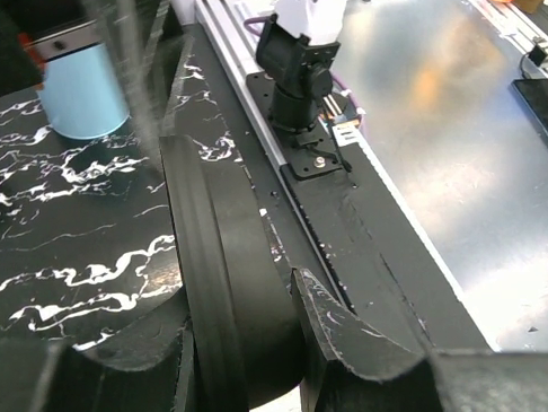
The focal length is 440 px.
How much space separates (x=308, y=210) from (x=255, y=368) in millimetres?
442

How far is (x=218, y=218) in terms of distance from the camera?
101 millimetres

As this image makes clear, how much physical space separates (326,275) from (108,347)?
430 mm

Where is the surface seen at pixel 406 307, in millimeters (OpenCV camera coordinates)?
(144, 111, 476)

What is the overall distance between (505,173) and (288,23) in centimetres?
36.4

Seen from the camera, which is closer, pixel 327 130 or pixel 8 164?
pixel 8 164

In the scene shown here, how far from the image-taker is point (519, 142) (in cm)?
64.5

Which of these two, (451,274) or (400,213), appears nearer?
(451,274)

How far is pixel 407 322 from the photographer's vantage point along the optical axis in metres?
0.466

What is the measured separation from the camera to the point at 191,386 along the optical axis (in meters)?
0.074

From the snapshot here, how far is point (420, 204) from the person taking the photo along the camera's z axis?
0.560 meters

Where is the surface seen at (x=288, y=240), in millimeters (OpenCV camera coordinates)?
(16, 41, 512)

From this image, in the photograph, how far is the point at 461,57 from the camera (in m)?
0.749

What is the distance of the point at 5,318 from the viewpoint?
423 millimetres

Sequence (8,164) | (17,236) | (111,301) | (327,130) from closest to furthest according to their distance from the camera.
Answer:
(111,301) < (17,236) < (8,164) < (327,130)

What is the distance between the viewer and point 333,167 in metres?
0.566

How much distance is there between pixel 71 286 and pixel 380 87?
1.684 ft

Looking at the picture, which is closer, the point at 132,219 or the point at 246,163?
the point at 132,219

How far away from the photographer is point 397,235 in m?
0.526

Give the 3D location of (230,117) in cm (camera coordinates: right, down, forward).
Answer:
(-6.1, -12.3, 61.9)

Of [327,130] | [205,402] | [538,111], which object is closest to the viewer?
[205,402]

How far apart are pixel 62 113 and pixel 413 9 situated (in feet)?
2.081
